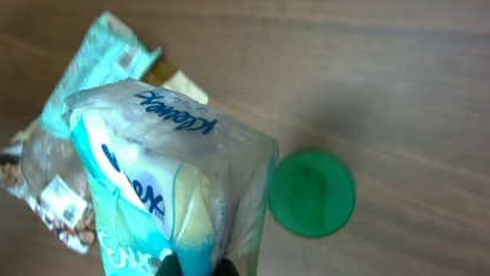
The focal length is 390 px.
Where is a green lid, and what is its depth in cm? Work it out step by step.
Pixel: (313, 184)
Endpoints: (311, 152), (311, 237)
Size in the image = 237 - 152 = 85 px
Physical size ≈ 6.2 cm
Depth = focal length * physical size / size in the image = 390 * 6.2 / 85 = 28.4 cm
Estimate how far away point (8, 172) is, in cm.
43.5
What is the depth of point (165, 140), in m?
0.098
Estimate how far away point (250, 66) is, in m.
0.383
